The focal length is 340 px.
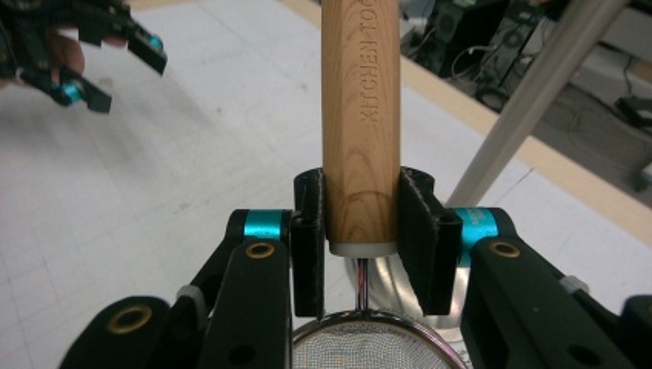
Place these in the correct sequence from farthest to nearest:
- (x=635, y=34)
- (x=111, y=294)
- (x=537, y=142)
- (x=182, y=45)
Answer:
1. (x=635, y=34)
2. (x=182, y=45)
3. (x=537, y=142)
4. (x=111, y=294)

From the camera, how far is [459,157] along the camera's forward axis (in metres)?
0.393

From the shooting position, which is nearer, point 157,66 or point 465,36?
point 157,66

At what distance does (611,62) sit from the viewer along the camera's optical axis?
197.5cm

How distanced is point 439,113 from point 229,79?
0.935 ft

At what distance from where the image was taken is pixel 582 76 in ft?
6.048

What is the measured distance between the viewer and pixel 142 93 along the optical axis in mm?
417

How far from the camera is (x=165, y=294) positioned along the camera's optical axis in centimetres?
26.1

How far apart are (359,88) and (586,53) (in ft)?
0.415

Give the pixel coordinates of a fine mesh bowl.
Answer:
[362,348]

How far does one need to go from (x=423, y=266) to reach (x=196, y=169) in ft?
1.026

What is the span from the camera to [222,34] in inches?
20.75

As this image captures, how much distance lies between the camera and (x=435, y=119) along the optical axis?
17.21 inches

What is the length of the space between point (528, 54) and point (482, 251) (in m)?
2.124

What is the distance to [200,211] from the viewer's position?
313mm

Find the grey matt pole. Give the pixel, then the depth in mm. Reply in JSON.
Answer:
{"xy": [529, 100], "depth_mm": 170}

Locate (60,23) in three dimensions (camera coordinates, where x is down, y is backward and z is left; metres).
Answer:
(-0.139, -0.288, 0.229)

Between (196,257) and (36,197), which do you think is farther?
(36,197)

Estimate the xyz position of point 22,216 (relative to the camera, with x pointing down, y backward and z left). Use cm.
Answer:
(2.8, -29.3, 26.8)
